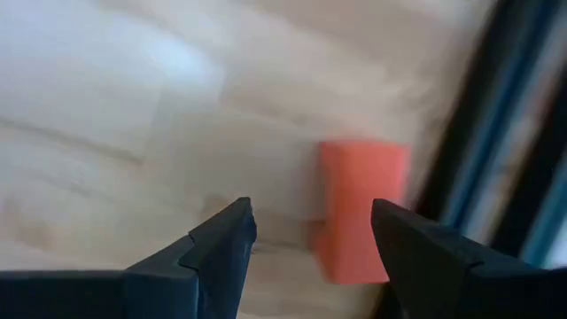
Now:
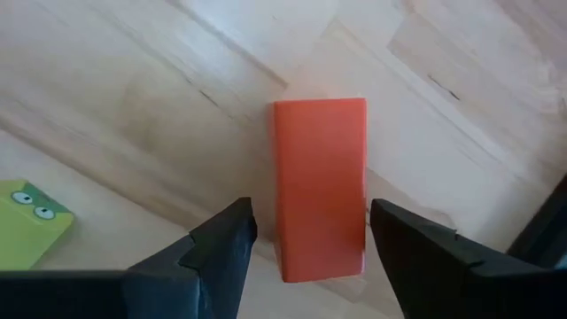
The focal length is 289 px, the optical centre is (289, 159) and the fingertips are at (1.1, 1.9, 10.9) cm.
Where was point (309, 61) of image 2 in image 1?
[154, 133]
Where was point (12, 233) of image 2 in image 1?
out of view
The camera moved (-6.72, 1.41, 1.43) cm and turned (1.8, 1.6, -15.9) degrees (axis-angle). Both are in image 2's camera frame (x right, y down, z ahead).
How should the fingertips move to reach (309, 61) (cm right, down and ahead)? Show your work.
Same point in image 1: (154, 133)
Lens distortion: small
Without the rotation = (154, 133) rotated by (-1.8, -1.6, 15.9) degrees = (156, 104)
Parallax in x = 156 - 309 = -153 px
Pixels from centre = 156 - 289 = -133 px
Depth = (focal length * move right - pixels from centre * move ahead) / parallax = (289 * (-6.72) - (-133) * 1.43) / (-153) = (-1942.08 - (-190.19)) / (-153) = -1751.89 / (-153) = 11.5 cm
Right of the camera = (x - centre x) * depth / focal length = (309 - 289) * 11.5 / 289 = 0.8 cm
Down from the camera = (y - centre y) * depth / focal length = (61 - 159) * 11.5 / 289 = -3.9 cm
Offset = (right, down, depth) - fingertips = (0.8, -3.9, 11.5) - (1.1, 1.9, 10.9) = (-0.3, -5.8, 0.6) cm
Is that point where the fingertips would close? no
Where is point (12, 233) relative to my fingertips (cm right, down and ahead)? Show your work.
Same point in image 1: out of view, so can't triangulate
Depth by eye: about 9.5 cm
Right of the camera: about -9.3 cm
Down from the camera: about 2.5 cm
Offset = (right, down, depth) - fingertips = (-9.3, 2.5, 9.5) - (1.1, 1.9, 10.9) = (-10.4, 0.6, -1.4) cm
Is that point where the fingertips would close? no
